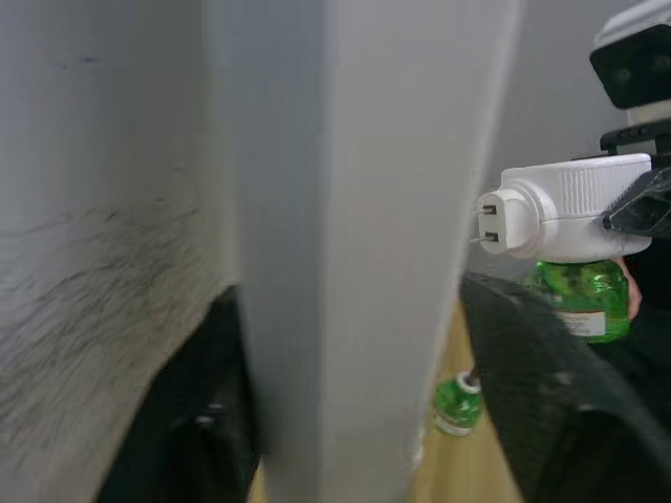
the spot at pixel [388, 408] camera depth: 0.069 meters
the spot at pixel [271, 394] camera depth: 0.067 meters
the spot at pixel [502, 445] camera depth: 0.072 meters
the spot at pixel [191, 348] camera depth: 0.067 meters
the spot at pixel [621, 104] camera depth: 0.193 meters
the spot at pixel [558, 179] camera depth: 0.148 meters
